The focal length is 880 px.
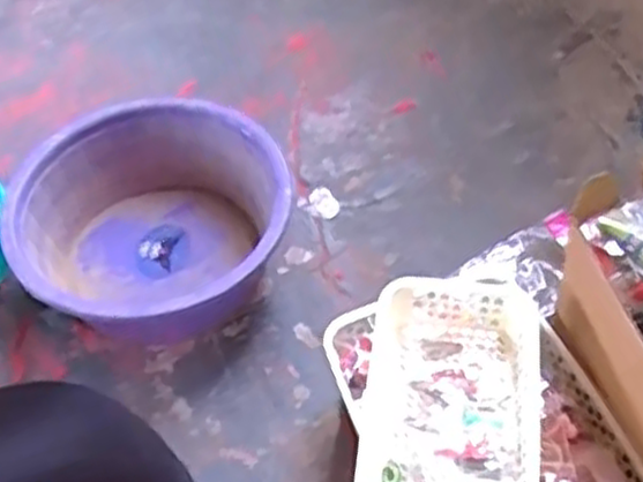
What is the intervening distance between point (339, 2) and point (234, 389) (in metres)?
0.64

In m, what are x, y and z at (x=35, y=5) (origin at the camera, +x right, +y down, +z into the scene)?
(-0.426, -0.351, 1.316)

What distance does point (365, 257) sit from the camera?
973 millimetres

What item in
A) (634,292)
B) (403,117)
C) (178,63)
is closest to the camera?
(634,292)

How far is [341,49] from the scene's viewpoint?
1.15m

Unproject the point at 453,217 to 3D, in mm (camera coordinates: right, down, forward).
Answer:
(144, -25, 983)

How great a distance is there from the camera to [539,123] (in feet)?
3.60

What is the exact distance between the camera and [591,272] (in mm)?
701

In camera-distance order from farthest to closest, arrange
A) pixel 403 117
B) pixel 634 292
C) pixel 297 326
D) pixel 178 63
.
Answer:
pixel 178 63
pixel 403 117
pixel 297 326
pixel 634 292

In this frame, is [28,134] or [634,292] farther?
[28,134]

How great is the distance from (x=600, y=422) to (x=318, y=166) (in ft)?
1.51

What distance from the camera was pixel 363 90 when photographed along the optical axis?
1.15 meters

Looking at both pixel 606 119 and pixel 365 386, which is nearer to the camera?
pixel 365 386

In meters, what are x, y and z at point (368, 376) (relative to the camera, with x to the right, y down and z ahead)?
(0.040, 0.114, 0.739)

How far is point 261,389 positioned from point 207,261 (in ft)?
0.57

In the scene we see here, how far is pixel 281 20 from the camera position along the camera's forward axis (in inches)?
50.91

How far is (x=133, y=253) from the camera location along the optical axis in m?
0.99

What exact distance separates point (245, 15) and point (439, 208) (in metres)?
0.46

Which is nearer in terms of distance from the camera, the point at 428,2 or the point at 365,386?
the point at 365,386

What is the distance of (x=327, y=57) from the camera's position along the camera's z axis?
115.0 centimetres

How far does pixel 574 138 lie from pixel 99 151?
55.3 cm

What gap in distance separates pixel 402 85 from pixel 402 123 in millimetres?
75

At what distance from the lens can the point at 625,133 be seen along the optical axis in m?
1.08
